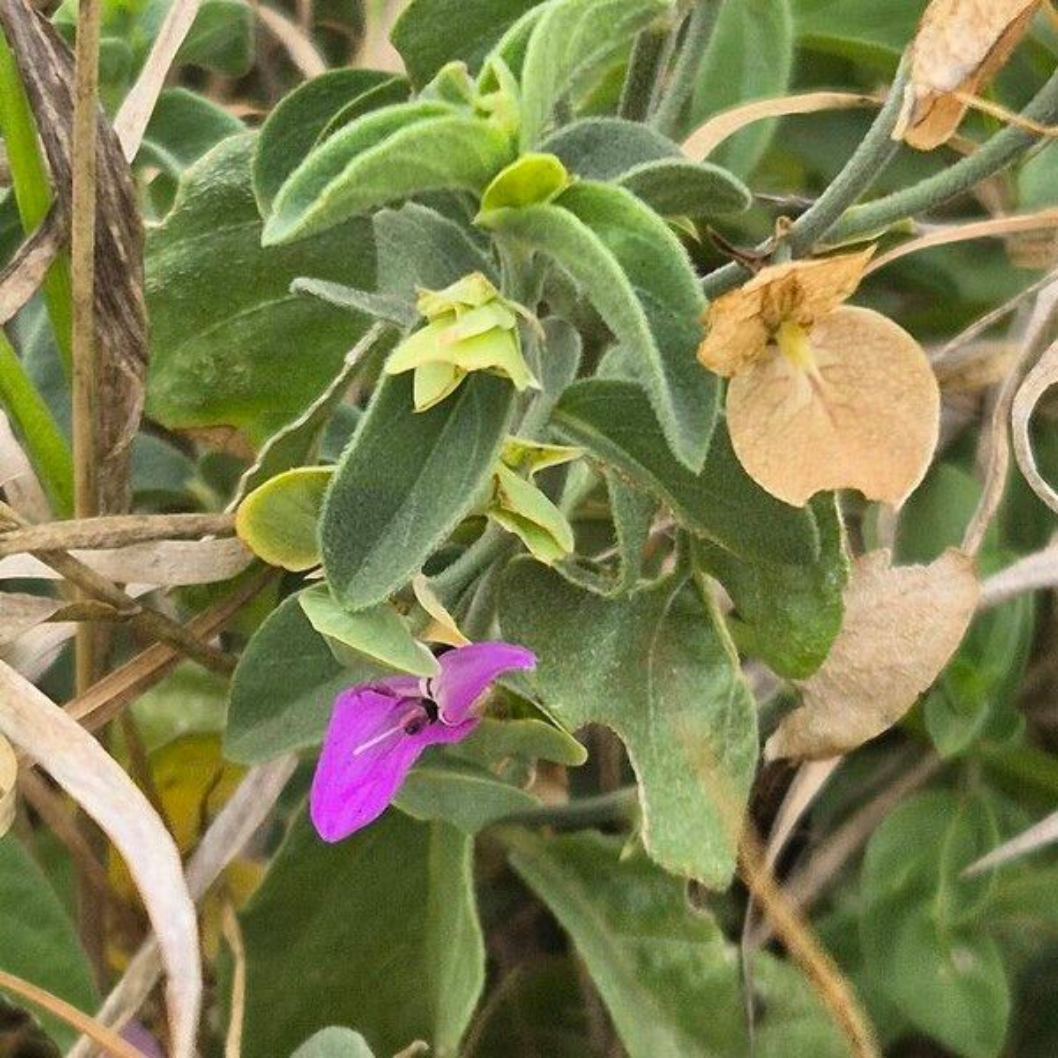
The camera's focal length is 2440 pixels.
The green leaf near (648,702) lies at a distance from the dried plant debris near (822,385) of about 4.1 cm.
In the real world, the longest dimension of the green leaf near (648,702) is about 3.5 cm.
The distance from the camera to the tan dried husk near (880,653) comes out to 23.5 cm.
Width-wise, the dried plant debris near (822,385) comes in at 1.7 cm.
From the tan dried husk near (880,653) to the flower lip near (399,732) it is 4.8 cm.
